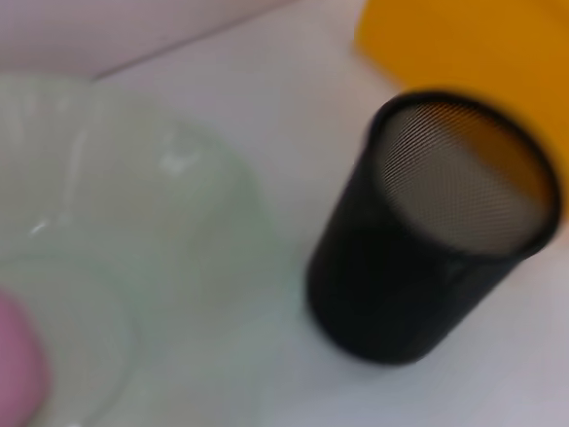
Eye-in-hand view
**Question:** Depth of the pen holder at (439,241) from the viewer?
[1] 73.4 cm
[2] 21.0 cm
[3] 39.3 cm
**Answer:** [2]

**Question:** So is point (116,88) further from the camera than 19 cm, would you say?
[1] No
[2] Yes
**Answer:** [2]

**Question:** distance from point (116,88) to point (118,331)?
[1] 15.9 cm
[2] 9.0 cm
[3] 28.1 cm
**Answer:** [1]

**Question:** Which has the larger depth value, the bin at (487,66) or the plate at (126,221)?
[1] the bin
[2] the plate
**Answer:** [1]

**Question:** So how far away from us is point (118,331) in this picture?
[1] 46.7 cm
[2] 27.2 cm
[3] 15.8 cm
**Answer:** [2]

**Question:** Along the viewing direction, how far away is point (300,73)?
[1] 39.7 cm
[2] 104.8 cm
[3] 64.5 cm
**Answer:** [1]

